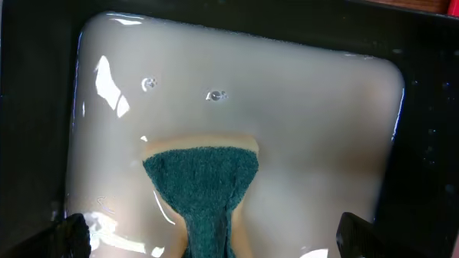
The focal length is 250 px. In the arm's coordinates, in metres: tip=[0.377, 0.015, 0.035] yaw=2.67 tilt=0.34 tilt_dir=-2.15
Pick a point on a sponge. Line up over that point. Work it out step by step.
Sponge: at (200, 167)
Spot straight below the gripper: (210, 211)
Gap right in the image ≈ -0.004 m
Gap up in the image ≈ 0.019 m
Image right, in the arm's axes = (cos(yaw), sin(yaw)) = (cos(2.67), sin(2.67)) = (-0.891, 0.454)
Image up, in the arm's axes = (-sin(yaw), cos(yaw)) = (-0.454, -0.891)
Move = gap right · image right + gap up · image up = -0.004 · (-0.891, 0.454) + 0.019 · (-0.454, -0.891) = (-0.005, -0.019) m
New position = tip + move = (0.377, 0.015) + (-0.005, -0.019) = (0.372, -0.004) m
Length of the move = √((-0.005)² + (-0.019)²) = 0.01965 m
Already lined up (within 0.02 m)? 0.01965 < 0.02, so yes
